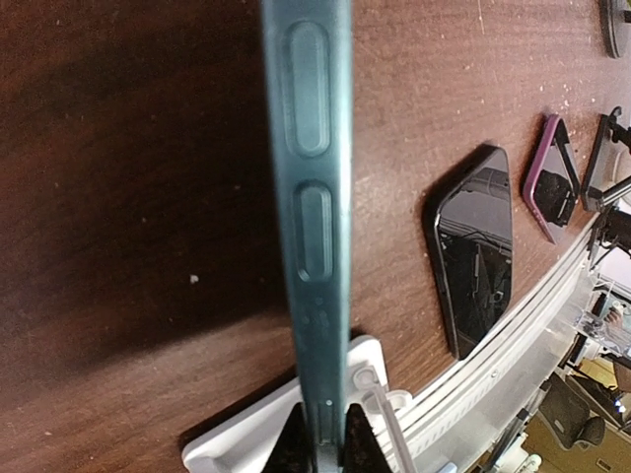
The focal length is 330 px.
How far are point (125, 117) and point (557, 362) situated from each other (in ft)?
3.293

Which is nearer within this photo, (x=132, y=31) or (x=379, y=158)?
(x=132, y=31)

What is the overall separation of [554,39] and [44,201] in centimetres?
29.9

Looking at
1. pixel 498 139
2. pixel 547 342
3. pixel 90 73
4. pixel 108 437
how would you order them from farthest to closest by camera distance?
pixel 547 342 > pixel 498 139 > pixel 108 437 > pixel 90 73

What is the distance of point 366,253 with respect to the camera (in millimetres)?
138

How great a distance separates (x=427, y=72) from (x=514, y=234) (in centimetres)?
15.3

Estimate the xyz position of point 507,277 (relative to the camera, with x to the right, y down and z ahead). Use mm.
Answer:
(135, 23, 219)

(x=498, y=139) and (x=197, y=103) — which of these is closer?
(x=197, y=103)

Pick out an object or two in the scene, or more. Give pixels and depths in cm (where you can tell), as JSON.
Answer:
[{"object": "dark brown wooden table", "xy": [129, 197], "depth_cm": 8.0}, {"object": "white plastic phone cradle", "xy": [246, 449], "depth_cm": 13.4}, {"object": "slim dark teal phone", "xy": [308, 177]}]

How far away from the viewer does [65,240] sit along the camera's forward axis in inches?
2.88

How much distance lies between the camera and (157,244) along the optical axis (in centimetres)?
9.0

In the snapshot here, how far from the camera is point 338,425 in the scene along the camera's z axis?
0.067 meters

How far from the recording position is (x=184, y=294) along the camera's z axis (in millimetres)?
100

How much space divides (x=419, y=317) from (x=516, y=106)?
0.141 metres

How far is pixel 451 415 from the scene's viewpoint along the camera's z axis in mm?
292

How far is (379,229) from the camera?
0.450 feet

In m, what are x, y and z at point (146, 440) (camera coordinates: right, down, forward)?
(-0.076, 0.083, 0.112)

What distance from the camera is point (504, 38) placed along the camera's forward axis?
0.139m
